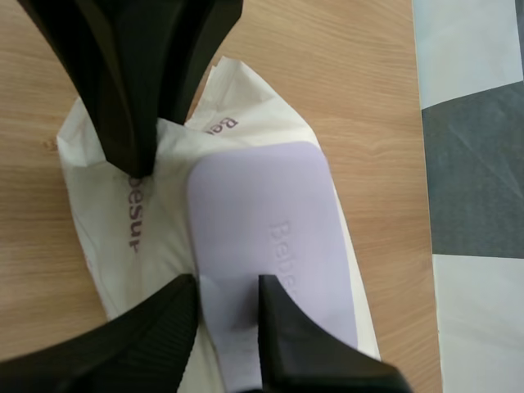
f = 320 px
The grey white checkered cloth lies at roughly 305 millimetres from the camera.
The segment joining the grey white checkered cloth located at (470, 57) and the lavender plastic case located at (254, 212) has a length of 308 millimetres.
